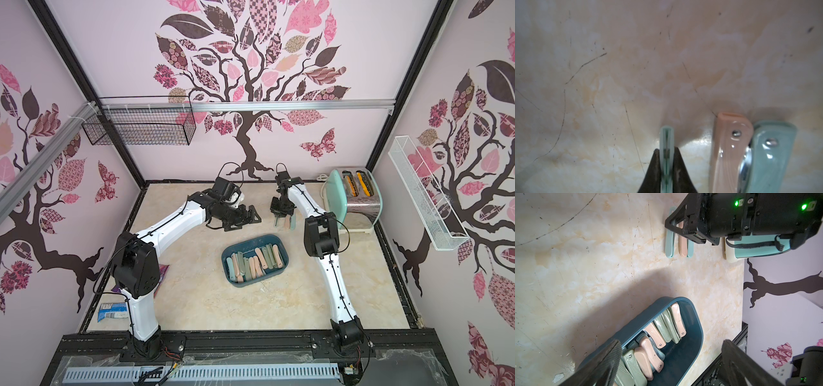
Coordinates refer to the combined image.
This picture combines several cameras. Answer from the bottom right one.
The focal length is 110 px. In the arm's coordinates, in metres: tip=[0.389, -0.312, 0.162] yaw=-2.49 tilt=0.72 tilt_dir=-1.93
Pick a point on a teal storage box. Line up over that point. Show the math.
Teal storage box: pixel (683, 356)
Where the gripper would land: (626, 307)
Offset right in the picture ≈ 0.123 m
Offset up in the picture ≈ -0.133 m
Picture right, in the arm's axes = (cos(yaw), sin(yaw)) = (cos(-2.49), sin(-2.49)) = (-0.795, -0.606)
Picture up, in the arm's axes = (-sin(yaw), cos(yaw)) = (0.606, -0.795)
Move = offset right · picture right + offset up · picture up = 0.123 · (-0.795, -0.606) + (-0.133) · (0.606, -0.795) = (-0.178, 0.031) m
Goal = tip + move = (0.389, -0.312) + (-0.178, 0.031) = (0.211, -0.281) m
Distance to move = √((-0.178)² + 0.031²) = 0.181 m
Lined up already (within 0.02 m)? 0.181 ≥ 0.02, so no
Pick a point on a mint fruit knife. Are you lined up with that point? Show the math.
Mint fruit knife: pixel (670, 243)
Where the gripper would land: (626, 307)
Offset right in the picture ≈ 0.095 m
Offset up in the picture ≈ 0.125 m
Picture right, in the arm's axes = (cos(yaw), sin(yaw)) = (cos(-2.49), sin(-2.49)) = (-0.795, -0.606)
Picture up, in the arm's axes = (-sin(yaw), cos(yaw)) = (0.606, -0.795)
Move = offset right · picture right + offset up · picture up = 0.095 · (-0.795, -0.606) + 0.125 · (0.606, -0.795) = (0.000, -0.157) m
Goal = tip + move = (0.389, -0.312) + (0.000, -0.157) = (0.389, -0.469) m
Distance to move = √(0.000² + (-0.157)²) = 0.157 m
Lined up (within 0.02 m)? 0.157 ≥ 0.02, so no
